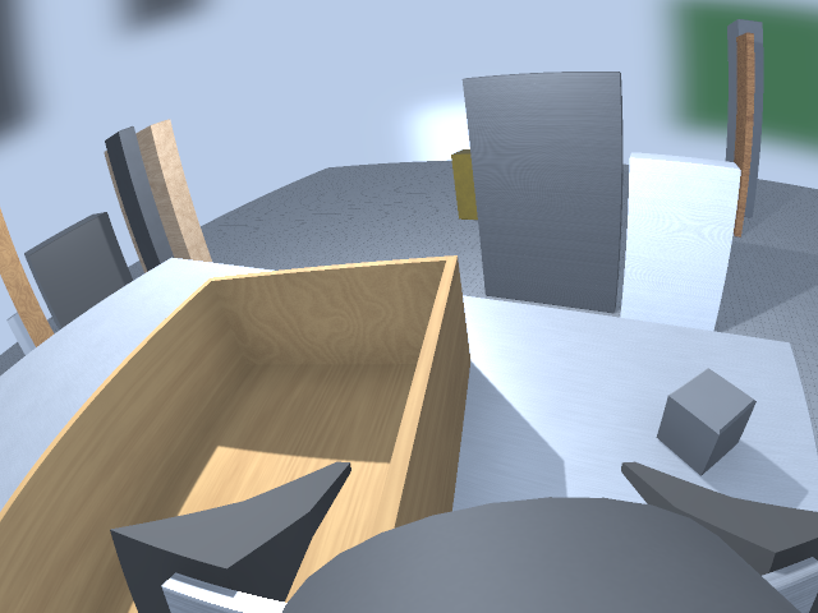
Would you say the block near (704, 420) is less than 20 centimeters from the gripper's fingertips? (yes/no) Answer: yes
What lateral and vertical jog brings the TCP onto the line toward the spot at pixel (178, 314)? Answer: 20.9 centimeters left, 5.2 centimeters up
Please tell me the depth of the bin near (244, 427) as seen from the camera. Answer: approximately 26.4 centimeters
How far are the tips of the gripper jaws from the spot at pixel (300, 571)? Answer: approximately 11.9 centimeters
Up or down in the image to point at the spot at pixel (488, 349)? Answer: up
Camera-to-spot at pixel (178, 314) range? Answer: approximately 25.0 centimeters
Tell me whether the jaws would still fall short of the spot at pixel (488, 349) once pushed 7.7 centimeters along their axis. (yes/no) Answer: yes
